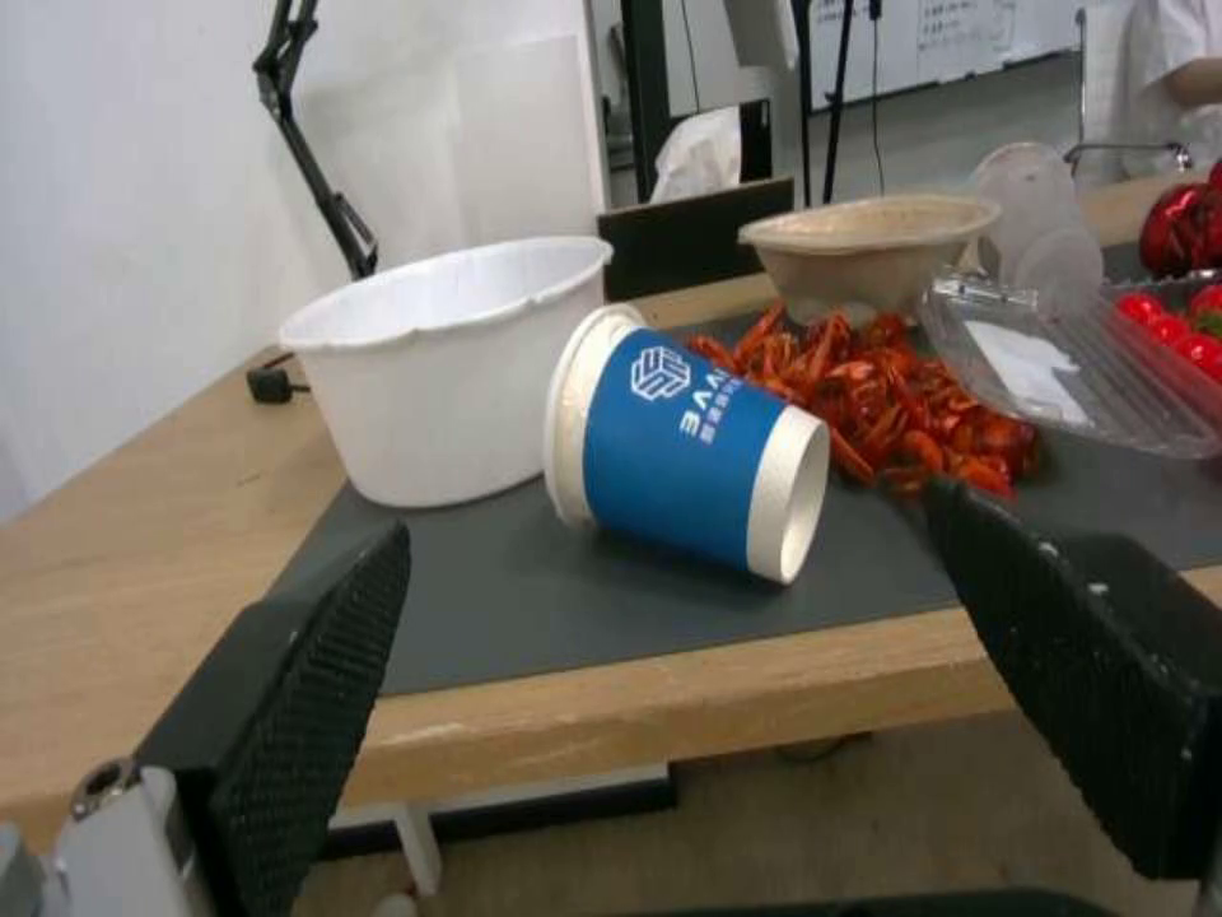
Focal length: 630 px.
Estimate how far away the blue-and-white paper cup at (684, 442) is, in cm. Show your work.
Physical size ≈ 13.1 cm
Edges: (548, 403), (826, 483)
Size in the image = √((826 - 548)² + (483 - 403)²) = 289 px
Depth = focal length × physical size / size in the image = 630 × 13.1 / 289 = 28.6 cm
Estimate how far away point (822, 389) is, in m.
0.39
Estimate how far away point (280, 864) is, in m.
0.08
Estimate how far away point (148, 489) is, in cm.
51.6
